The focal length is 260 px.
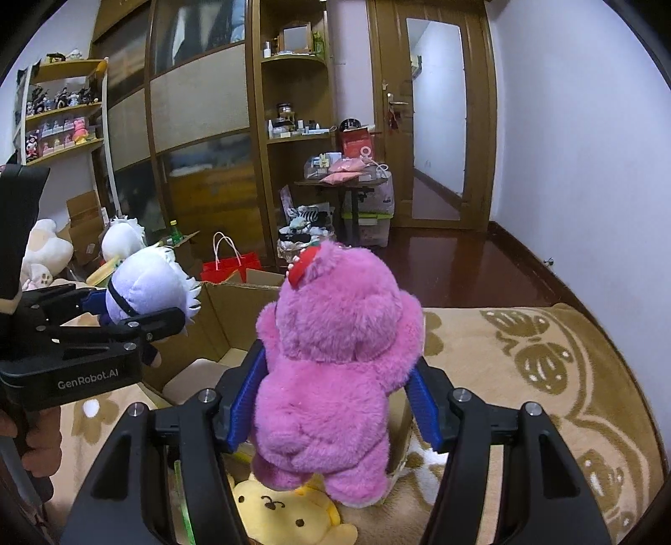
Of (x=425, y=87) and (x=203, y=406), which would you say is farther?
(x=425, y=87)

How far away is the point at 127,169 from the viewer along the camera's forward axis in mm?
1195

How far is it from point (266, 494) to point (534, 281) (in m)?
1.63

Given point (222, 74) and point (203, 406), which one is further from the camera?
point (222, 74)

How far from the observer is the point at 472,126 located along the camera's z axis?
4.651 ft

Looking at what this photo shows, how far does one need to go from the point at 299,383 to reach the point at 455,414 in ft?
0.18

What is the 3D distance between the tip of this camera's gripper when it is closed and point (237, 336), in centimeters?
22.3

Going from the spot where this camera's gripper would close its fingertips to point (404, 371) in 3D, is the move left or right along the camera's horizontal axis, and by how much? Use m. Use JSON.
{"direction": "right", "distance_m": 0.026}

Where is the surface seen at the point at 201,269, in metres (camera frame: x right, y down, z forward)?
(-0.699, -0.046, 1.234)

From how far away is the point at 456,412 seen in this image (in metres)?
0.07

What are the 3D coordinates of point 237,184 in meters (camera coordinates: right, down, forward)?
(-0.527, -0.509, 1.272)

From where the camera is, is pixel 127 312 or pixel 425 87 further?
pixel 425 87

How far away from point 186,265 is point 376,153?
136.7 cm

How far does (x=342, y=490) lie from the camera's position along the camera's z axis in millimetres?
76

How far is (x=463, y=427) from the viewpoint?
60 mm

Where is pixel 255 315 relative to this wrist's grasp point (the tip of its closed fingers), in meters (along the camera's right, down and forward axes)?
(-0.089, 0.005, 0.146)

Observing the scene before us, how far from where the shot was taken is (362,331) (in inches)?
3.45

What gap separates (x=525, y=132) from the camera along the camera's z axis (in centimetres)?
111.9

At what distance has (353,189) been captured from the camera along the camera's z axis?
114.3 cm

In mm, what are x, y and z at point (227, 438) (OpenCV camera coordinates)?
(-32, 48, 61)

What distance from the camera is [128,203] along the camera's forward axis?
1.37 meters

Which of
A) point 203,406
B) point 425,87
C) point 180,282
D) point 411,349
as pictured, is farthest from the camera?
point 425,87

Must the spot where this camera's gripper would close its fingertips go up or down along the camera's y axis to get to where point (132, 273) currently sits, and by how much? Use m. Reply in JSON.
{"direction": "up", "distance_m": 0.039}

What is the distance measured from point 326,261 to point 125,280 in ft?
0.48

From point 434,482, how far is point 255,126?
1334 millimetres

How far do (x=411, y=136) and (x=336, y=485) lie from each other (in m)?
1.86

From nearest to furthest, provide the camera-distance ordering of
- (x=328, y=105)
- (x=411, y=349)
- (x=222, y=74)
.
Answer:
(x=411, y=349)
(x=222, y=74)
(x=328, y=105)
